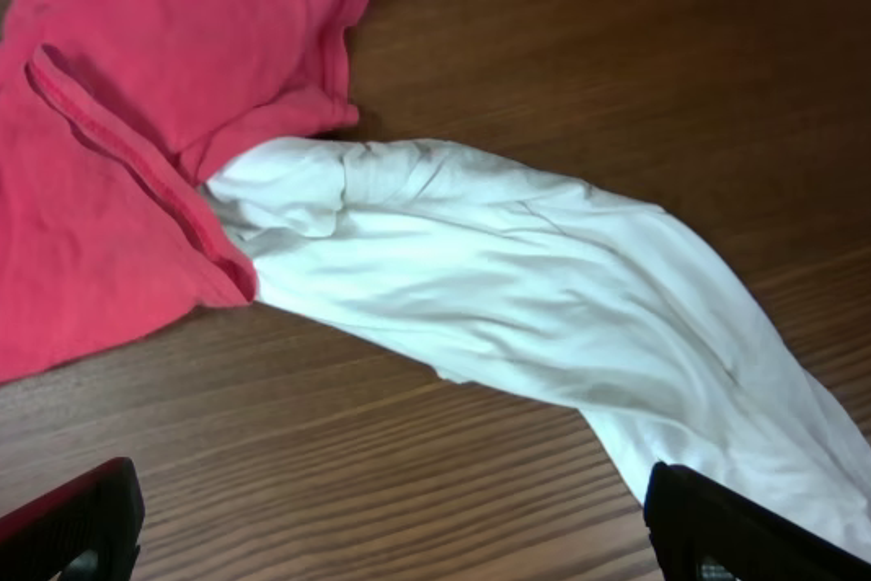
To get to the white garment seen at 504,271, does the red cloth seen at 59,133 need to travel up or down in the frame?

down

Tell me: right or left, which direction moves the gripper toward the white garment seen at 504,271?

right

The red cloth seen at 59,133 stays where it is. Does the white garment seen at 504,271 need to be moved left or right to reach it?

left

